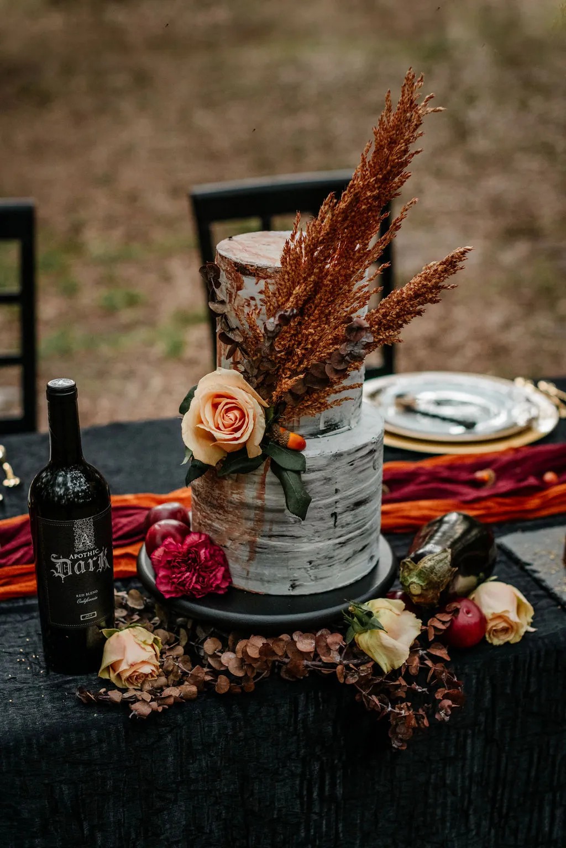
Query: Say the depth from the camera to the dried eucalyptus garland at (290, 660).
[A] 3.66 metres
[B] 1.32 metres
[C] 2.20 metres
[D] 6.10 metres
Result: B
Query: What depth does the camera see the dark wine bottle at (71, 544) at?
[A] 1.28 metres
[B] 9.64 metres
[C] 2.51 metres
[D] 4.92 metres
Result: A
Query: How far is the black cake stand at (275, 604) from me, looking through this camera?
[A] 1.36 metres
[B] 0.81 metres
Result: A
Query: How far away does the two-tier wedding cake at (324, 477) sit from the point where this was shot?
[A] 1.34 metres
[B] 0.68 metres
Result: A
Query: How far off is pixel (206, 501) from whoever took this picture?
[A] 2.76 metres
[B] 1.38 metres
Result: B
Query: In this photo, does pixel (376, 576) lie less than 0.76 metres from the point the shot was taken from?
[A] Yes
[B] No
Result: B
